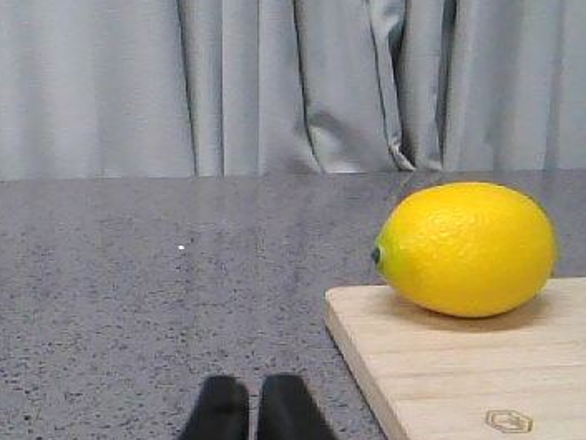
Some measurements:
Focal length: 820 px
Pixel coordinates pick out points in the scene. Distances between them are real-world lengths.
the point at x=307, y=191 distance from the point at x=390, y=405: 15.4 inches
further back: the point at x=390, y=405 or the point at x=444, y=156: the point at x=444, y=156
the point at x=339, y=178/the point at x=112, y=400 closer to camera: the point at x=112, y=400
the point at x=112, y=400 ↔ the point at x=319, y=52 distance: 17.7 inches
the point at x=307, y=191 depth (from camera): 27.6 inches
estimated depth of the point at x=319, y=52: 28.8 inches
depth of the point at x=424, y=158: 30.5 inches
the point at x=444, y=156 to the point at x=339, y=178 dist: 4.3 inches
